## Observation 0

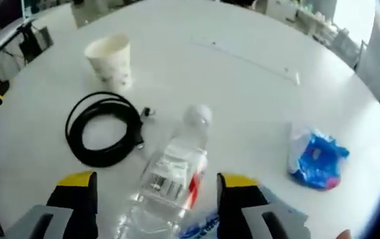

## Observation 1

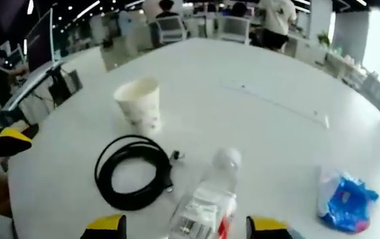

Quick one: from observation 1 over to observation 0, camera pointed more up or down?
down

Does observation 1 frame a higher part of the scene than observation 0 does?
yes

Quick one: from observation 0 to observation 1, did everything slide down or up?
down

